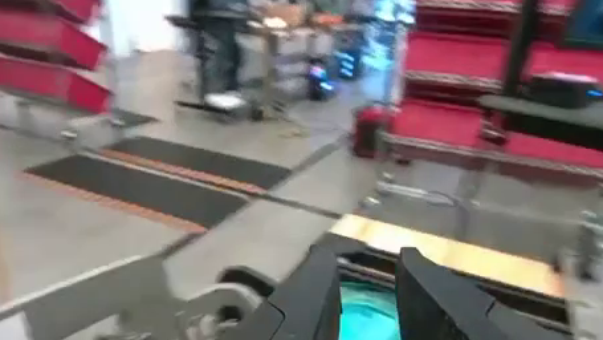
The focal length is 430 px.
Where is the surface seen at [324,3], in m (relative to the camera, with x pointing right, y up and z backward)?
(0.263, 1.866, -4.906)

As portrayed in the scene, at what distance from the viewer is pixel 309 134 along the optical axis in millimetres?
3700

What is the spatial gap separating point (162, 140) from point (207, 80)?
0.871 meters

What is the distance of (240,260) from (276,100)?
2.800m

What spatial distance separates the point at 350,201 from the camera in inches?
99.30

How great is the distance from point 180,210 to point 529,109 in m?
1.906

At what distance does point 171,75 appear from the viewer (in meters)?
5.067

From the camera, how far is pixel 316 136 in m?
3.667

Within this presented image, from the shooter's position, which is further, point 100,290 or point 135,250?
point 135,250

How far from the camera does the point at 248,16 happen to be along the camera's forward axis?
3873 mm

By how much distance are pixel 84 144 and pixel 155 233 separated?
4.999 ft

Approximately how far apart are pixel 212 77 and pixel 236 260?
2.504 meters

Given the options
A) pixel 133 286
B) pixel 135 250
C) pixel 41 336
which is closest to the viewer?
pixel 41 336

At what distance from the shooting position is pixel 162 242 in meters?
2.057

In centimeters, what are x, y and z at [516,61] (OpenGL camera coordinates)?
(45.2, 22.7, -87.8)

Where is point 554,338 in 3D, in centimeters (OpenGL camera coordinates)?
(3.7, -2.5, -5.9)

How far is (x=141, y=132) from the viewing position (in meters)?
3.547

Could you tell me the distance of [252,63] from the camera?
4.510 m

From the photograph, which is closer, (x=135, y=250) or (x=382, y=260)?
(x=382, y=260)

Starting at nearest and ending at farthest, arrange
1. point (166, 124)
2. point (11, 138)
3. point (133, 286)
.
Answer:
point (133, 286), point (11, 138), point (166, 124)

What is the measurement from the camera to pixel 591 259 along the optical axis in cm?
49.5

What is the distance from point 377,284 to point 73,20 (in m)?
3.219

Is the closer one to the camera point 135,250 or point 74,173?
point 135,250
